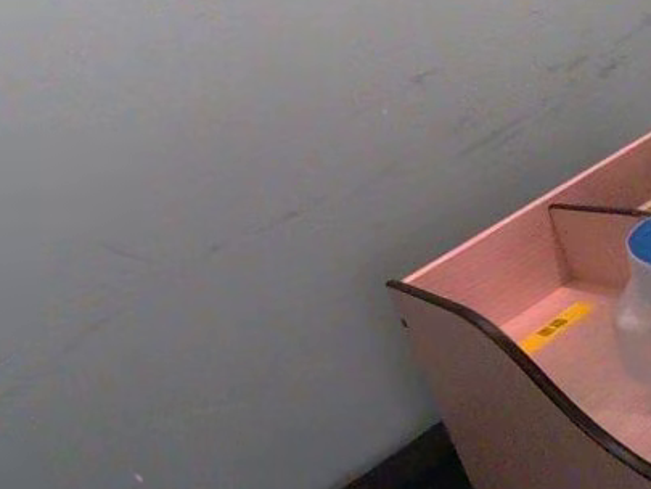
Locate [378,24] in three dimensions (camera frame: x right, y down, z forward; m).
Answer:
(0.032, -0.131, 0.371)

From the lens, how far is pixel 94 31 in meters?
0.328

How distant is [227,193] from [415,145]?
0.400 feet

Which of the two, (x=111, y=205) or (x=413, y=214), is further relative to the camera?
(x=413, y=214)

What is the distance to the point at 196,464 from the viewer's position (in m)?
0.414

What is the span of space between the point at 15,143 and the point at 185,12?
0.371 ft

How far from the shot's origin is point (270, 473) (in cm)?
43.5

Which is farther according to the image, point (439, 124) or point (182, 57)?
point (439, 124)

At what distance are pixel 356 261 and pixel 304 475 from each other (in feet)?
0.512

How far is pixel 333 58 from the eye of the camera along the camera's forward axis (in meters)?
0.368

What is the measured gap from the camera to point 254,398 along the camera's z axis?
41.3 cm

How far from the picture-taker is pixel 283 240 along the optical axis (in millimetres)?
390

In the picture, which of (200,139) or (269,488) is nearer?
(200,139)

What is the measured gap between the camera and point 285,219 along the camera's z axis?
38.6cm

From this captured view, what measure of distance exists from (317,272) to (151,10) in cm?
18.1

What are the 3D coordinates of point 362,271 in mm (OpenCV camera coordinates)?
(24, 17, 411)

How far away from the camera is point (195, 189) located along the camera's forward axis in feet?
1.199

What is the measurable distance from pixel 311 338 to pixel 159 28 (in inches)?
8.20

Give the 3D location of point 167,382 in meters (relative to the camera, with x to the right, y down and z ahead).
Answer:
(-0.095, 0.082, 0.393)

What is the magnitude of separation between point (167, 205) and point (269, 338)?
106 millimetres

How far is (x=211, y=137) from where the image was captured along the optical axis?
0.360 meters
